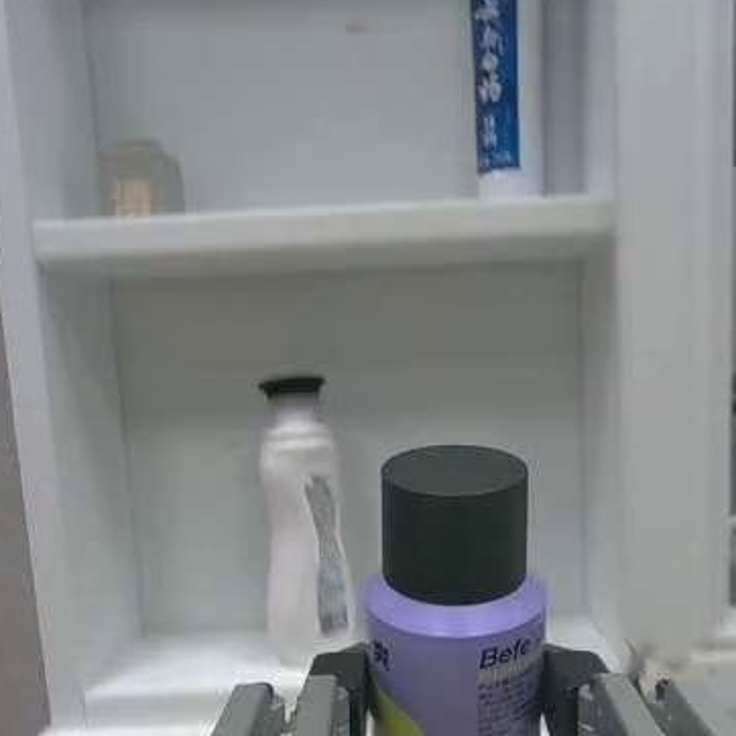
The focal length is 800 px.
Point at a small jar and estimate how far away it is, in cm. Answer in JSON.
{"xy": [139, 177], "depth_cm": 38.2}
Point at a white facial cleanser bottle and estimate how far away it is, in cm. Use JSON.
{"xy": [303, 523], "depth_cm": 39.8}
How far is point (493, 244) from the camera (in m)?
0.371
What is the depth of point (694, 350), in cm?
35.7
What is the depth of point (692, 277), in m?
0.352
